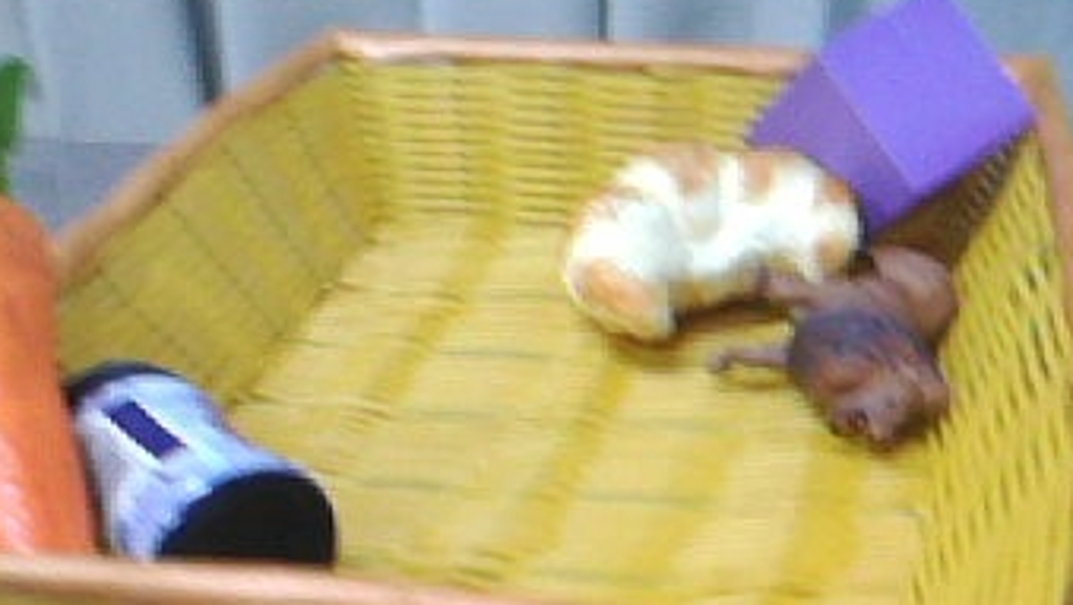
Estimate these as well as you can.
(1) Compared to the yellow basket at 615,559, is the purple block at 903,99 more to the left or to the right in this photo?
Solution: right
(2) Is the purple block at 903,99 narrow enough to fit between fingers that open to 12cm? Write 1 for yes and 0 for no.
Solution: 1
(3) can you tell me if the yellow basket at 615,559 is down or up from the purple block at 903,99 in the picture?
Solution: down
